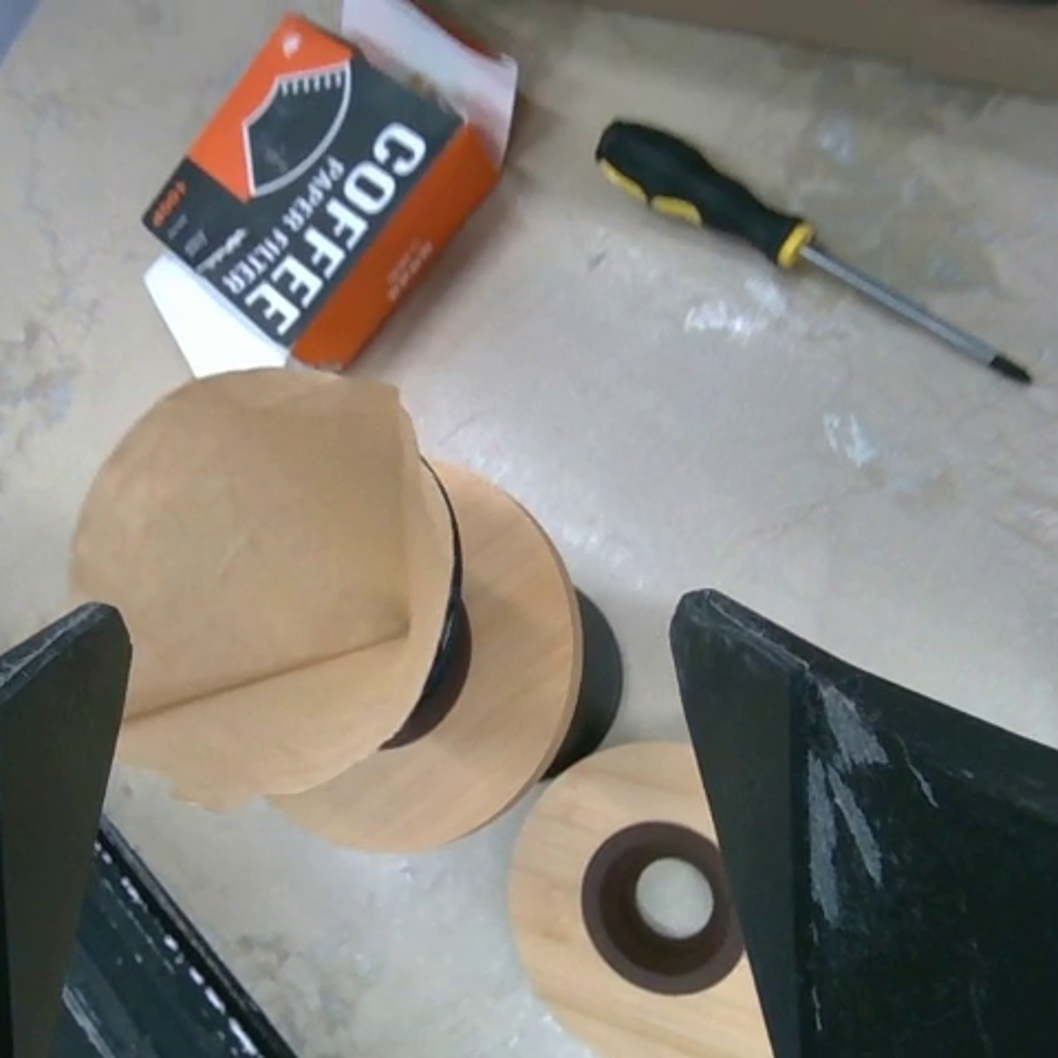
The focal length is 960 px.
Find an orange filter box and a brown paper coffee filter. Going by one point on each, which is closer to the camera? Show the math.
Orange filter box: at (327, 186), depth ≈ 45.0 cm
Brown paper coffee filter: at (263, 545), depth ≈ 25.4 cm
Compare the depths: 25.4 < 45.0
Closer: brown paper coffee filter
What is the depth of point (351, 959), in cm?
42.6
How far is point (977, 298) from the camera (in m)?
0.37
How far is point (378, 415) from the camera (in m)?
0.23
